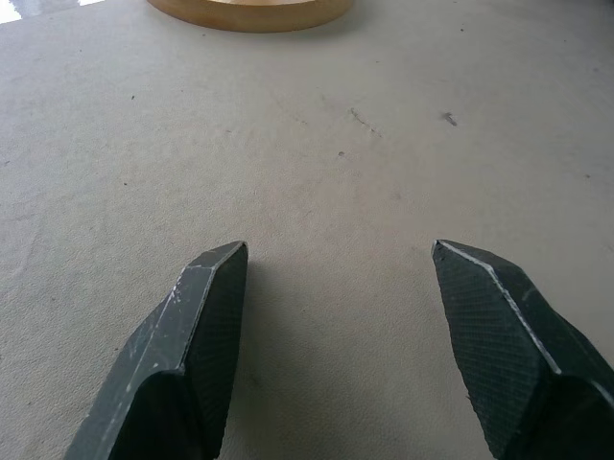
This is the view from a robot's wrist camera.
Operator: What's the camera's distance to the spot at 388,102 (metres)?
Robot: 0.164 m, roughly.
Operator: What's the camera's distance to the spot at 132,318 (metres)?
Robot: 0.095 m, roughly.
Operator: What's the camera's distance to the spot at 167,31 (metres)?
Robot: 0.186 m, roughly.
